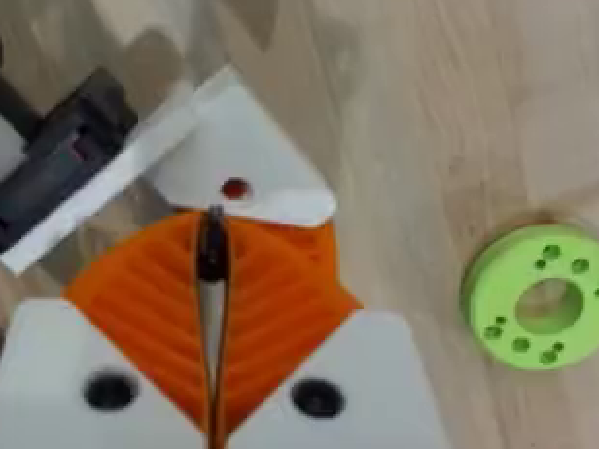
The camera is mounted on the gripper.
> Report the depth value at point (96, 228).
Close to 40.2 cm.
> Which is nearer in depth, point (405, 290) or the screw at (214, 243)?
The screw at (214, 243), it seems.
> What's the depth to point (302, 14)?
Approximately 36.8 cm.
